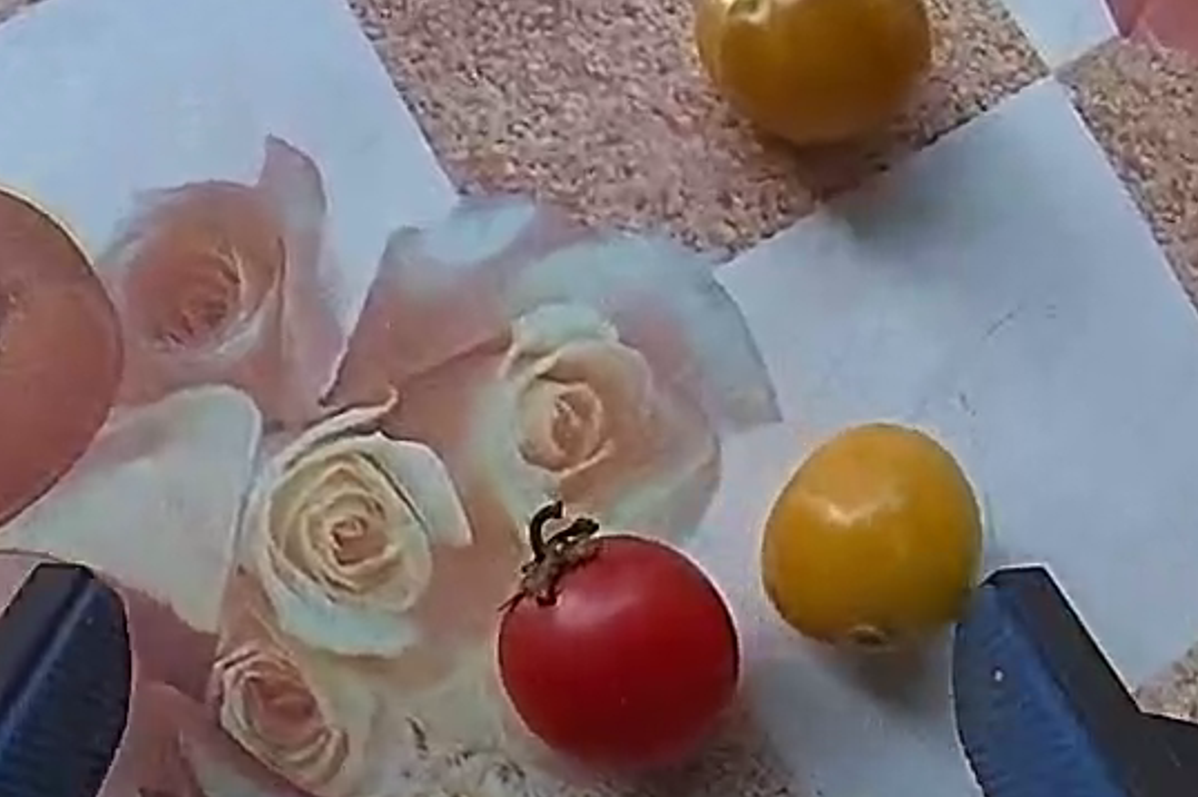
**Please say whether the red cherry tomato at pixel (613,644) is too wide for gripper fingers that open to 40 mm.**
nope

**Camera directions only: what left/right, up/down and forward/back move takes the yellow tomato at pixel (874,533) to the red cherry tomato at pixel (613,644)?**
24 mm left; 9 mm down; 4 mm back

